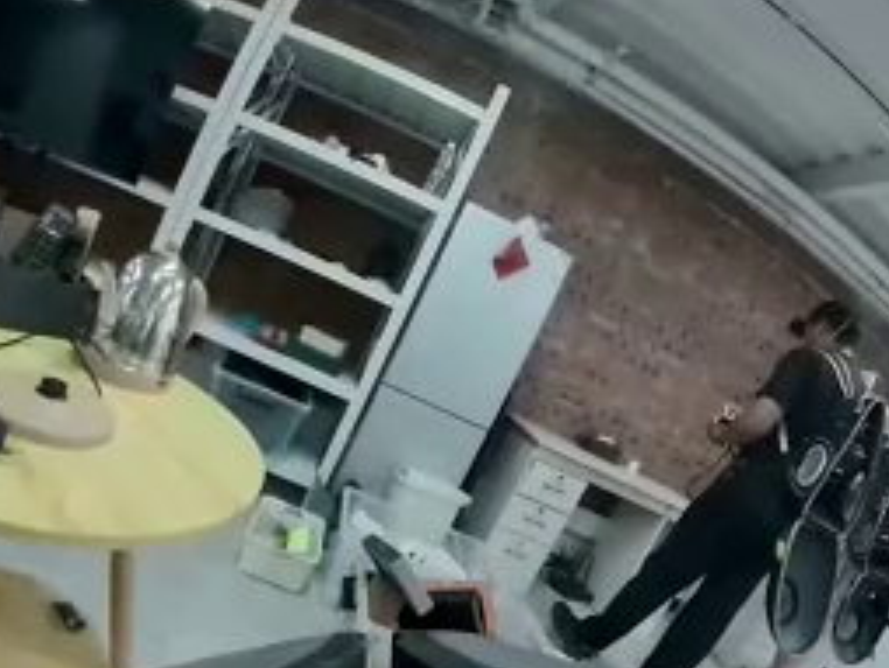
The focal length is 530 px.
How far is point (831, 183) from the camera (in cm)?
237.8
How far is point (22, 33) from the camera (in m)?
1.66
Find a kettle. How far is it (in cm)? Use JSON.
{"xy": [148, 313], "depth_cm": 71.4}
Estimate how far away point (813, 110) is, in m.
2.14
